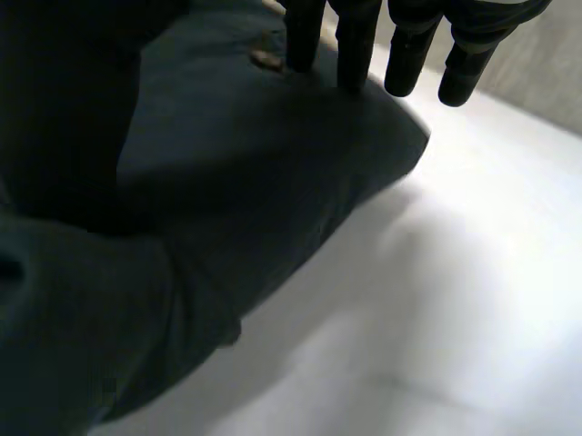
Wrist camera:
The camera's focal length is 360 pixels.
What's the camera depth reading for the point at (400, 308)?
16.7 cm

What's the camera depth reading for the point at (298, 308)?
15.5 cm

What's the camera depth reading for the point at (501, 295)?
18.8 cm

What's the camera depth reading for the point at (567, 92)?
48.1 cm

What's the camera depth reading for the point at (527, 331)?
17.2 cm

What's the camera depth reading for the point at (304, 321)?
15.1 cm

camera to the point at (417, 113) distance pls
39.3 cm

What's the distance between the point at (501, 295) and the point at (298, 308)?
11.3 cm

